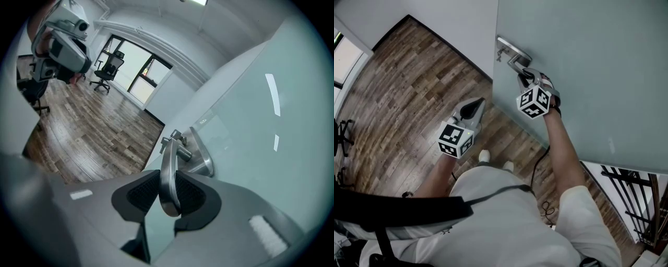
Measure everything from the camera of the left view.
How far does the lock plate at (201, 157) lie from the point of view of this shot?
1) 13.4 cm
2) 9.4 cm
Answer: 1)
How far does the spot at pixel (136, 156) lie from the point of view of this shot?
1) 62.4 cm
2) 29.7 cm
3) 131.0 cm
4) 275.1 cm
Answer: 3)
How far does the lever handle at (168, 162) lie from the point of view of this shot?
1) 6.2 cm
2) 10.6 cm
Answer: 2)
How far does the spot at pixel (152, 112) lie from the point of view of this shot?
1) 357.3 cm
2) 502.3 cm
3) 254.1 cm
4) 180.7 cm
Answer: 3)
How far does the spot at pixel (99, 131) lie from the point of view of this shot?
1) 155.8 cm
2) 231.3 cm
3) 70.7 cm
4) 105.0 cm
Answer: 4)
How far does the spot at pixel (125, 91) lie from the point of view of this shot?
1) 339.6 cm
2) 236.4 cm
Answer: 2)
